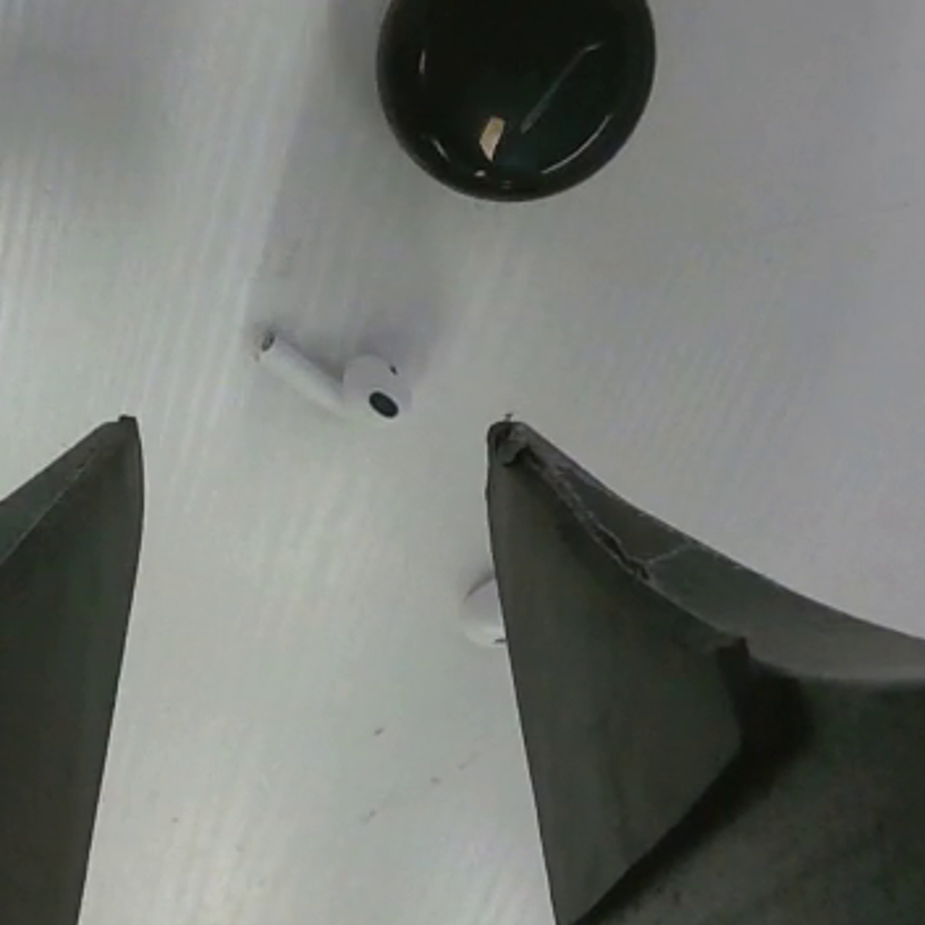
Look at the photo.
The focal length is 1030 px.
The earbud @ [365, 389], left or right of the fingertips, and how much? 0.4 inches to the right
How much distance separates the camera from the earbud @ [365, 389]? 8.4 inches
